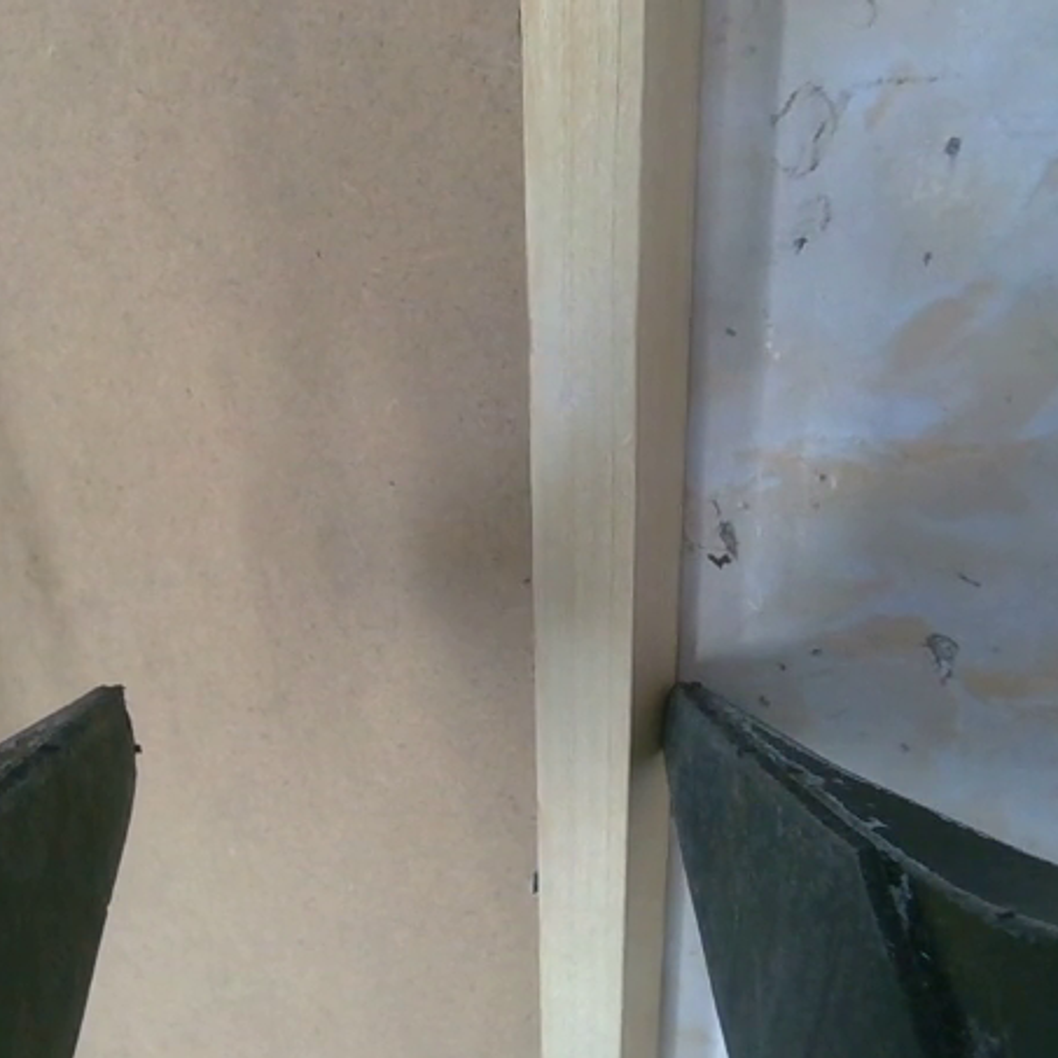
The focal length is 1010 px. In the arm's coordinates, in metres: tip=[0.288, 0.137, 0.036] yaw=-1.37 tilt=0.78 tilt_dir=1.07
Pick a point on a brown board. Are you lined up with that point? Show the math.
Brown board: at (87, 251)
Where the gripper would land if lowered vertically: (486, 650)
Error right in the image ≈ -0.094 m
Error up in the image ≈ 0.057 m
Image right, in the arm's axes = (cos(yaw), sin(yaw)) = (cos(-1.37), sin(-1.37)) = (0.199, -0.980)
Image up, in the arm's axes = (-sin(yaw), cos(yaw)) = (0.980, 0.199)
Move = error right × image right + error up × image up = -0.094 × (0.199, -0.980) + 0.057 × (0.980, 0.199) = (0.037, 0.103) m
New position = tip + move = (0.288, 0.137) + (0.037, 0.103) = (0.325, 0.240) m
Length of the move = √(0.037² + 0.103²) = 0.109 m
Lined up (within 0.02 m)? 0.109 ≥ 0.02, so no
